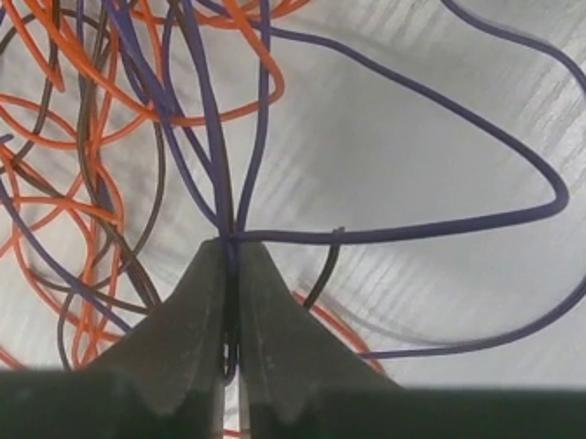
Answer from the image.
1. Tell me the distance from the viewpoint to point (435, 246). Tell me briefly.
In camera coordinates, point (435, 246) has a depth of 19.3 centimeters.
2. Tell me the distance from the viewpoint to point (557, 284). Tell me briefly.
In camera coordinates, point (557, 284) has a depth of 18.8 centimeters.
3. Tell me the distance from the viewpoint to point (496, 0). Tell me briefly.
In camera coordinates, point (496, 0) has a depth of 17.0 centimeters.
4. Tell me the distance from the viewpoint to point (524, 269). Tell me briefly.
In camera coordinates, point (524, 269) has a depth of 18.9 centimeters.
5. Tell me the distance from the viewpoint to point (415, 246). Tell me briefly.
In camera coordinates, point (415, 246) has a depth of 19.4 centimeters.
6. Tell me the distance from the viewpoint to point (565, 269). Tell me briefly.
In camera coordinates, point (565, 269) has a depth of 18.6 centimeters.
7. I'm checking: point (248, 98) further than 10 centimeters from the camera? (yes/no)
Yes.
